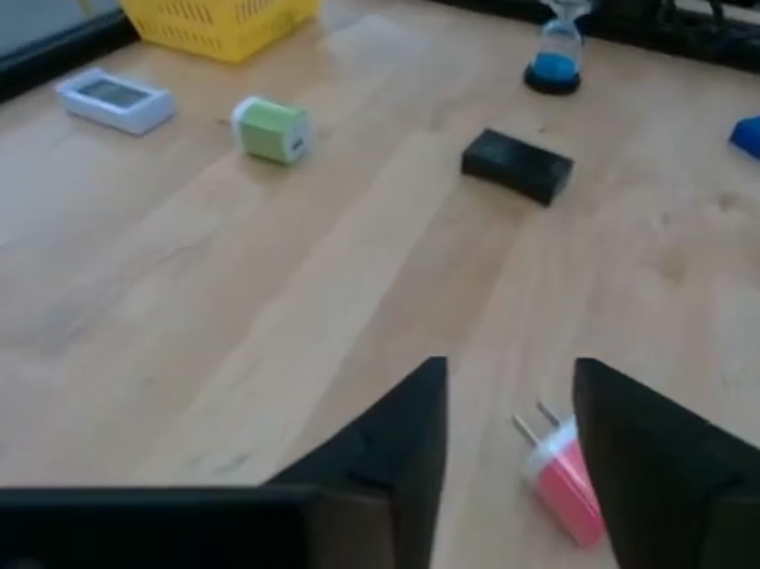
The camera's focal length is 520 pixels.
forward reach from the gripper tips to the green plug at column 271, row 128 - 8.6 inches.
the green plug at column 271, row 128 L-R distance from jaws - Left by 4.7 inches.
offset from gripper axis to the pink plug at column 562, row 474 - Right by 0.9 inches and down by 2.5 inches.
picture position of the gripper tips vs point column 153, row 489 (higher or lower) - Higher.
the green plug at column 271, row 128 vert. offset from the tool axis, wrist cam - Up by 1.5 inches.
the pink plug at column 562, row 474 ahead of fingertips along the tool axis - 1.8 inches.
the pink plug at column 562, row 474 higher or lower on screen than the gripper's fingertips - Lower.
